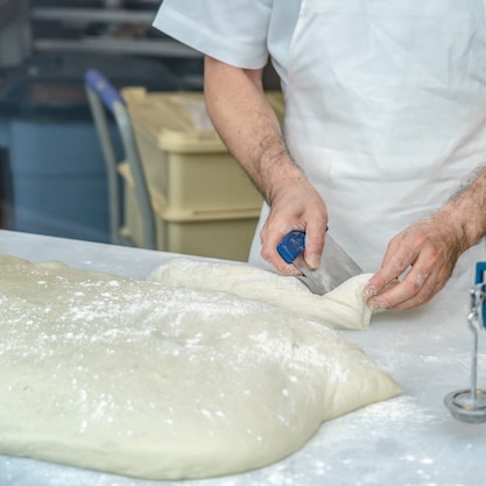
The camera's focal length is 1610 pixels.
Give me the direct distance from the small dough piece at (274,290) to the knife at (328,266). (in metres) About 0.09 meters.
Depth of the yellow plastic crate at (187,154) from the viewer in metres? About 3.22 meters.
Is the width of the yellow plastic crate at (187,154) above 0.5 meters? No.
